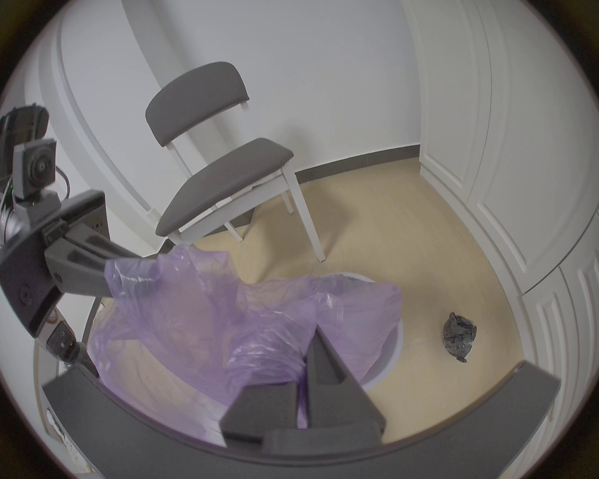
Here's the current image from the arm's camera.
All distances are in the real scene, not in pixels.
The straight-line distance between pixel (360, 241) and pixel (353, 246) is 1.5 in.
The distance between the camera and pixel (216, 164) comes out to 19.0 in.
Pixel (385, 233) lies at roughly 24.4 in from the camera.
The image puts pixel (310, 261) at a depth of 25.9 in.
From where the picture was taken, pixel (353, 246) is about 25.0 in away.
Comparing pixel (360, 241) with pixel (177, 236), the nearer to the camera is pixel (177, 236).
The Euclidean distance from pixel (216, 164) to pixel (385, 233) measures 27.3 in.
